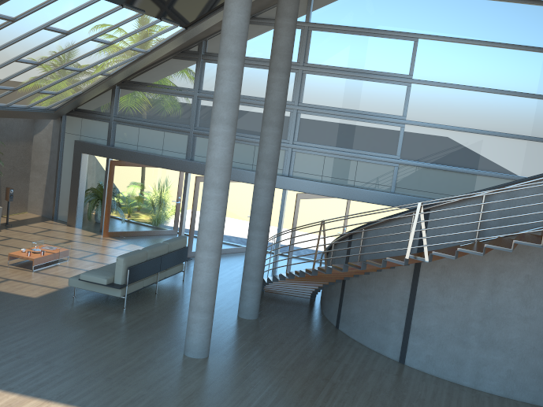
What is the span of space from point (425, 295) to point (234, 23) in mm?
5060

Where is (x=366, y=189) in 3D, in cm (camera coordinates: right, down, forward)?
(211, -31, 1547)

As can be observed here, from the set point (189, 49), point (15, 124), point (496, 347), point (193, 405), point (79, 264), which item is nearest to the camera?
point (193, 405)

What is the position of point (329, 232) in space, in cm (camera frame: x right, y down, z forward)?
(140, 71, 1696)

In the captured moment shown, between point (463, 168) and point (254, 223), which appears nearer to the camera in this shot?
point (254, 223)

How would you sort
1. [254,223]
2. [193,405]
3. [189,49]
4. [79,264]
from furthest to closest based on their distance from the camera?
[189,49] > [79,264] > [254,223] > [193,405]

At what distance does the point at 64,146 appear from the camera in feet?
62.0

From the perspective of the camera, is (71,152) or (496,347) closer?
(496,347)

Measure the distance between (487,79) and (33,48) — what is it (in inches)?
365

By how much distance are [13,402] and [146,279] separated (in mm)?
4991

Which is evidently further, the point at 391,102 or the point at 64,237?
the point at 64,237

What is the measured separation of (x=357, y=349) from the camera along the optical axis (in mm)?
11668

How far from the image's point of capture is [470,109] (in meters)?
15.1

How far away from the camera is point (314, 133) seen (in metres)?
16.0

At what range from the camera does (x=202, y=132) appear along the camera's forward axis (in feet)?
55.1

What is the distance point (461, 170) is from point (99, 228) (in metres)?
9.53

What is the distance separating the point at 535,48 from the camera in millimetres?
14710

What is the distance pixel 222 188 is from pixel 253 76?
686cm

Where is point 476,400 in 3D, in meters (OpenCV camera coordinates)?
(2.98, 2.86, 10.09)

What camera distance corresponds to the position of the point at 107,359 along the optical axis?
985 cm

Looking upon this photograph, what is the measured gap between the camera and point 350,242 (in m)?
12.4

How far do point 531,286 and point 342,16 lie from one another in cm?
797

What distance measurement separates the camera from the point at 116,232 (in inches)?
706
